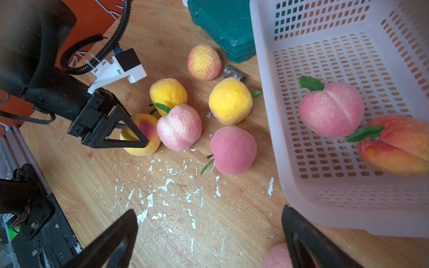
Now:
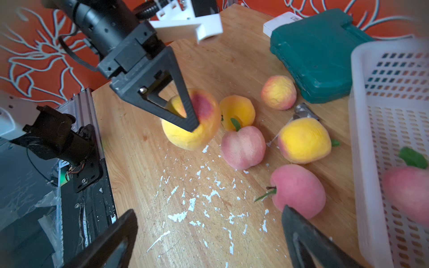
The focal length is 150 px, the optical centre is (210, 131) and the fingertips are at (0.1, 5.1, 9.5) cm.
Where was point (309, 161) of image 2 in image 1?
[239, 118]
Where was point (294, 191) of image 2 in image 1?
[224, 151]
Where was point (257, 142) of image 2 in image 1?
[187, 118]
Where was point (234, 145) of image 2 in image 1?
[166, 129]
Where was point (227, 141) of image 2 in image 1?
[159, 128]
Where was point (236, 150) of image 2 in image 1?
[169, 133]
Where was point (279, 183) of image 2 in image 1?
[213, 149]
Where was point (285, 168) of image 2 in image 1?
[216, 133]
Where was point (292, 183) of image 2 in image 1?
[221, 145]
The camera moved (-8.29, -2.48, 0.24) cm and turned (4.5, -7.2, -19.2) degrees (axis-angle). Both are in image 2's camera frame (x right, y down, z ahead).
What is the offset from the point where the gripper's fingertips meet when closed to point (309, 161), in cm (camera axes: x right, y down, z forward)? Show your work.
In image 1: (239, 118)
Lens distortion: small
Corrected for the turn = (239, 118) rotated by (-4.5, 7.2, 19.2) degrees = (260, 143)
Parallax in x = 260 - 309 = -49 px
Pixels from centre = 260 - 210 = 50 px
Depth = (focal length × move right - pixels from centre × move ahead) / parallax = (150 × (-8.29) - 50 × 0.24) / (-49) = (-1243.5 - 12) / (-49) = -1255.5 / (-49) = 25.6 cm
Right of the camera ≈ 16.9 cm
Down from the camera ≈ 4.7 cm
Offset = (right, down, depth) - fingertips = (16.9, 4.7, 25.6) - (0.1, 5.1, 9.5) = (16.8, -0.4, 16.1) cm
Would the fingertips close on that exact spot? no
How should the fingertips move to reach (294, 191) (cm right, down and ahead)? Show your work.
In image 1: (224, 151)
Lens distortion: small
Corrected for the turn = (224, 151) rotated by (-4.5, 7.2, 19.2) degrees = (234, 170)
Parallax in x = 234 - 294 = -60 px
Pixels from centre = 234 - 210 = 24 px
Depth = (focal length × move right - pixels from centre × move ahead) / parallax = (150 × (-8.29) - 24 × 0.24) / (-60) = (-1243.5 - 5.76) / (-60) = -1249.26 / (-60) = 20.8 cm
Right of the camera ≈ 11.6 cm
Down from the camera ≈ 7.7 cm
Offset = (right, down, depth) - fingertips = (11.6, 7.7, 20.8) - (0.1, 5.1, 9.5) = (11.5, 2.6, 11.3) cm
Would the fingertips close on that exact spot? no
